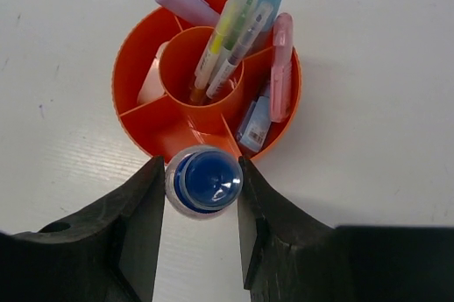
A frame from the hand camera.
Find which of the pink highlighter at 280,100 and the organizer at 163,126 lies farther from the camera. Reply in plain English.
The organizer, it's more distant.
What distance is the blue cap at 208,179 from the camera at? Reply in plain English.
132 mm.
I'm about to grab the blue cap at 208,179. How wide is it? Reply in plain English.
I'd say 26 mm.
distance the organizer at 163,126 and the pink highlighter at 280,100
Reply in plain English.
Straight line: 115 mm.
